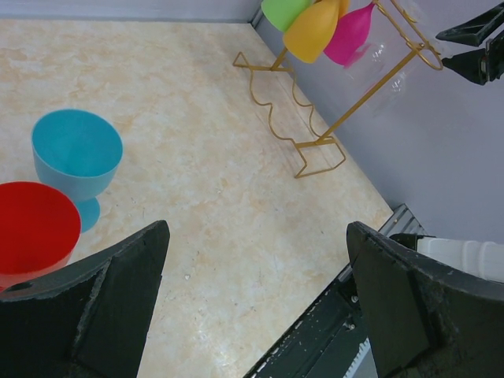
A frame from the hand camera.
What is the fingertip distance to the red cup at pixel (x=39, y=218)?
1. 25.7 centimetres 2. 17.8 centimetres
1
